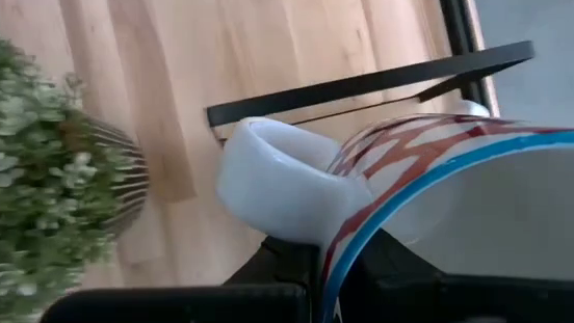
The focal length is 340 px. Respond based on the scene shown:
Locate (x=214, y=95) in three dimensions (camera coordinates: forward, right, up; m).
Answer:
(0.355, -0.076, 0.070)

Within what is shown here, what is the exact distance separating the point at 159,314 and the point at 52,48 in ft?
1.283

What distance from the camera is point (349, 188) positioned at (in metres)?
0.082

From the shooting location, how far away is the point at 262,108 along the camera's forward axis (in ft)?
0.597

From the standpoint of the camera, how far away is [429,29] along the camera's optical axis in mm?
393

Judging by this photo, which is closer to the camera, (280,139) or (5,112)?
(280,139)

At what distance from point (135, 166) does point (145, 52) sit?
0.403 ft

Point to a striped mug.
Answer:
(469, 200)

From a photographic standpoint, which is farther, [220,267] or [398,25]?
[398,25]

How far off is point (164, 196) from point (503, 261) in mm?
303

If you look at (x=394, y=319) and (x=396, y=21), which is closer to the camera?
(x=394, y=319)

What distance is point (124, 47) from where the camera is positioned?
13.48 inches

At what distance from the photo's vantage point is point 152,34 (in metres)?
0.347

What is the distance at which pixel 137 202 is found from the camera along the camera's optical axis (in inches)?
12.22

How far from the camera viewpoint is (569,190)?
0.097 metres

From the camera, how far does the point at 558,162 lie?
0.092 meters

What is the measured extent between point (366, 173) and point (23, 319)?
0.178 m

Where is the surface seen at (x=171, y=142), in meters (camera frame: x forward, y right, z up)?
(0.347, -0.119, 0.019)
